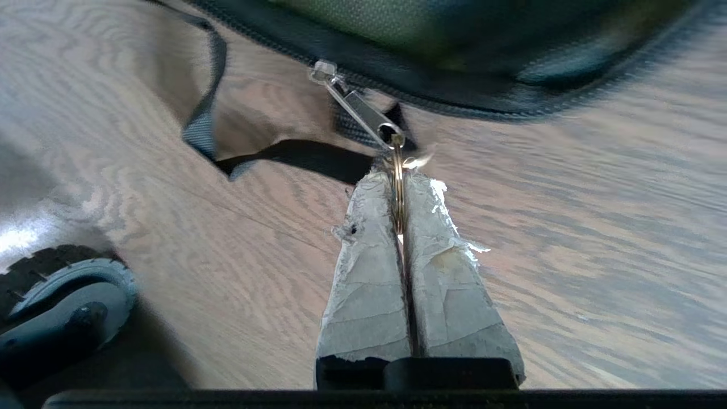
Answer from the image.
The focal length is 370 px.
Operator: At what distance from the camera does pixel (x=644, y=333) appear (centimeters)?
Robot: 23.8 cm.
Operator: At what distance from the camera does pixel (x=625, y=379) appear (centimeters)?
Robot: 25.5 cm.
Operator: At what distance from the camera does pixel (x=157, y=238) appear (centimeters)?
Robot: 43.1 cm.
